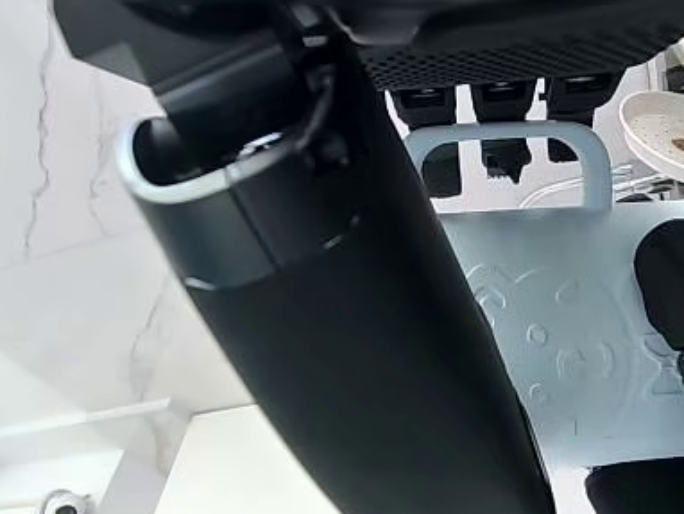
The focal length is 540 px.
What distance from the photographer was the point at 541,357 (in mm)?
122

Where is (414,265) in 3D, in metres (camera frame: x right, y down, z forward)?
(0.010, 0.001, 0.071)

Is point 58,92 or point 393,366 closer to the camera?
point 393,366

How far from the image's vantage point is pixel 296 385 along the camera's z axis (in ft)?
0.249

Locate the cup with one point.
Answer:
[573, 314]

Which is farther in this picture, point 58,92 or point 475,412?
point 58,92

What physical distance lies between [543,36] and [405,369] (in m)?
0.047

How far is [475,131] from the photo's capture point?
0.123m

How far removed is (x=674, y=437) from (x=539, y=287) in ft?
0.151

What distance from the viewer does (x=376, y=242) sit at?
69 mm

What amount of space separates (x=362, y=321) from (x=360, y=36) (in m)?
0.035

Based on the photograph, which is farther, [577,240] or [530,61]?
[577,240]

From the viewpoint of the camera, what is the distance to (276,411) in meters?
0.080

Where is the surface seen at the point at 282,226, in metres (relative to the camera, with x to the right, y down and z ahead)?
(-0.007, -0.004, 0.065)

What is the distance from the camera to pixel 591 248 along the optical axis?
117mm

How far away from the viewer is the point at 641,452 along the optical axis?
0.392ft

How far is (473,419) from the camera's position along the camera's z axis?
8.1 cm

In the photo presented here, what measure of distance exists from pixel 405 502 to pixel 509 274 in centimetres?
5.9
